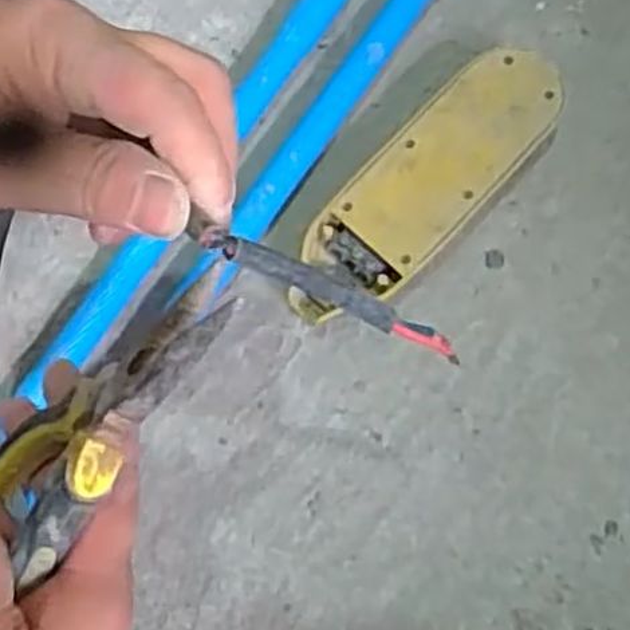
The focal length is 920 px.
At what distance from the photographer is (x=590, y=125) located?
545mm

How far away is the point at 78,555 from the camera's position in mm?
270

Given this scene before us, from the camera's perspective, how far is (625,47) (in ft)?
1.83

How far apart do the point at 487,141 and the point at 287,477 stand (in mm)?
211

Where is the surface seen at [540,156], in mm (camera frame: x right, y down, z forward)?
(130, -92, 538)

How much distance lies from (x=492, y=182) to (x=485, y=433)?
0.13 meters

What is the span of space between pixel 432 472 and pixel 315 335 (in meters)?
0.10

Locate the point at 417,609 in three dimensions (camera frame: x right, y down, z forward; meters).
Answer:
(0.051, 0.149, 0.489)

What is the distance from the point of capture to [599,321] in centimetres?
52.2

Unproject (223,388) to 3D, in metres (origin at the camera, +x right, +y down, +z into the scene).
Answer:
(-0.051, 0.040, 0.508)

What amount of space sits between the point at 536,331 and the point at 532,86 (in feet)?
0.44

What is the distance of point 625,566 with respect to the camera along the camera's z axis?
1.637 feet

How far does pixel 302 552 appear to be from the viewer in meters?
0.49

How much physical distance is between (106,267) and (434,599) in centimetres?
24.9

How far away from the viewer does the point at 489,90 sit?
20.05 inches

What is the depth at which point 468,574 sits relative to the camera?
1.616 feet

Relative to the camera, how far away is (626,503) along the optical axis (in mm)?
504

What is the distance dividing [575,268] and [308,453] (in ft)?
0.59
